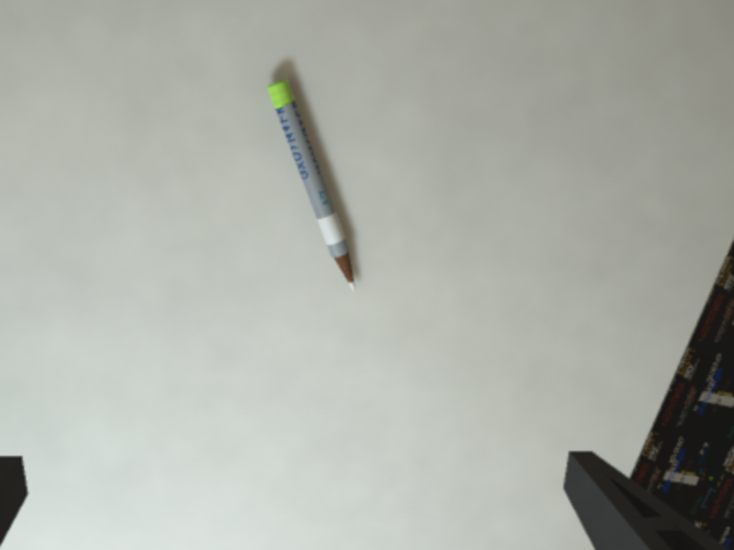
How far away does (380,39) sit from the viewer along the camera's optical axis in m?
0.325

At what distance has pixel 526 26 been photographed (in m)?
0.329

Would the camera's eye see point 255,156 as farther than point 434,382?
No

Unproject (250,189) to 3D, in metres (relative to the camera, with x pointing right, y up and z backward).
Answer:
(-0.059, 0.043, -0.341)

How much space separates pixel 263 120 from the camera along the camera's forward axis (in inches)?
13.07

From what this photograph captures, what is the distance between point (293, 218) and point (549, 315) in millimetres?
150

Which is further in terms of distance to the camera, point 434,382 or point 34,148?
point 434,382

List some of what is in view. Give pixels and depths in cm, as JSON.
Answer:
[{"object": "pen", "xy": [310, 176], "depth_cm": 33.2}]

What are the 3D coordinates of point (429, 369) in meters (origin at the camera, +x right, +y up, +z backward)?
(0.035, -0.053, -0.380)

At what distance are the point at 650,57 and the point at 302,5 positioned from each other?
16.8 cm

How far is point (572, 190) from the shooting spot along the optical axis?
35.5 centimetres

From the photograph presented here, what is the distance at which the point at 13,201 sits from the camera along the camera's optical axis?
33.3cm

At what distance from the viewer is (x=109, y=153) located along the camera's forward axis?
330mm

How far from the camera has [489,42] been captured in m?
0.330

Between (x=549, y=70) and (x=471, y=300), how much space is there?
12.2 centimetres

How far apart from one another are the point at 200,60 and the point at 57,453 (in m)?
0.234

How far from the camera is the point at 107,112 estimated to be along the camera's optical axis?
0.325m
